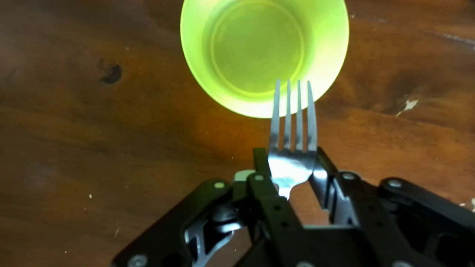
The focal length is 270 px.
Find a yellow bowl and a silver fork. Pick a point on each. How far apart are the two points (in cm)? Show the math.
Yellow bowl: pixel (200, 55), depth ≈ 21.2 cm
Silver fork: pixel (292, 166), depth ≈ 15.6 cm
Offset across the image ≈ 10.1 cm
Depth offset = 21.2 − 15.6 = 5.6 cm
Straight-line distance = √(offset across the image² + depth offset²) = √(10.1² + 5.6²) = 11.5 cm
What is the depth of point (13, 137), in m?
0.232
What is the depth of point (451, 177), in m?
0.259
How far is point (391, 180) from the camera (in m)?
0.122
